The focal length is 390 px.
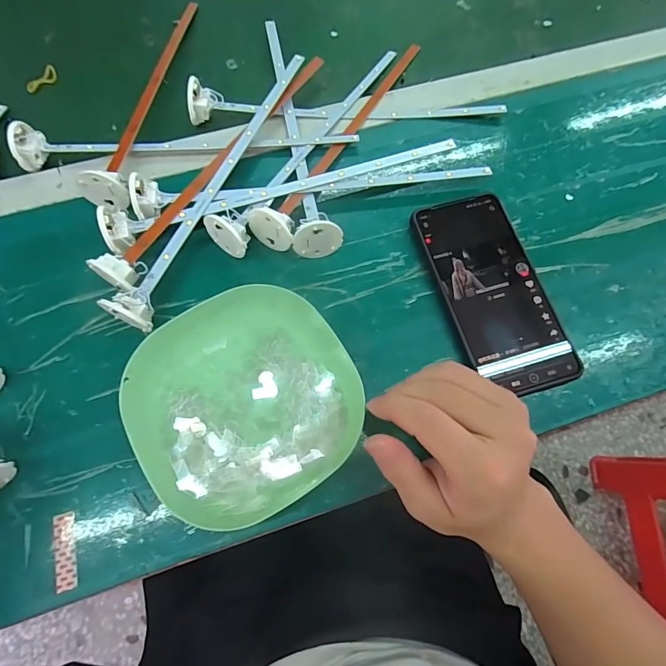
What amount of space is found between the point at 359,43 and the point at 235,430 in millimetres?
424

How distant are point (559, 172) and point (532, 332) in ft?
0.548

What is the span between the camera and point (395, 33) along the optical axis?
1.403 feet

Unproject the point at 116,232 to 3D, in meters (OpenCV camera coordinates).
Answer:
(-0.161, -0.074, 0.289)

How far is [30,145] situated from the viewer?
0.332 meters

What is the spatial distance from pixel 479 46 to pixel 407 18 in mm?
87

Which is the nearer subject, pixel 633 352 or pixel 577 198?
pixel 633 352

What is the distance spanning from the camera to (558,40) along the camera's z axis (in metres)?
0.432

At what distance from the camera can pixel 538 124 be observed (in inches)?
14.59

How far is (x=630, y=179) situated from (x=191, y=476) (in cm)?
43.6

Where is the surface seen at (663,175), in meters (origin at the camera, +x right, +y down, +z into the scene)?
(0.299, -0.142, 0.353)

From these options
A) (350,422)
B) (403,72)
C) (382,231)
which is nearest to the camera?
(350,422)

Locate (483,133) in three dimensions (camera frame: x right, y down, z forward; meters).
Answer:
(0.142, -0.189, 0.368)

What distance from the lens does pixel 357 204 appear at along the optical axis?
341 millimetres

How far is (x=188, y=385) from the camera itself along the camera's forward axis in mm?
280

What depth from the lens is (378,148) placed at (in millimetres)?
362

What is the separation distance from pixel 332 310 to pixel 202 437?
0.424 ft

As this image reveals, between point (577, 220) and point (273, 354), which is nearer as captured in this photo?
point (273, 354)

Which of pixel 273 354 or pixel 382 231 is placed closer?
pixel 273 354

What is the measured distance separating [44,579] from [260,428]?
0.516 feet

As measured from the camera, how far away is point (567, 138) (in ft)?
1.197

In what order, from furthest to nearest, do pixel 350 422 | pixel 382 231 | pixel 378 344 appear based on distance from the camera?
pixel 382 231
pixel 378 344
pixel 350 422

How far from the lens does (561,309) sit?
0.303 meters
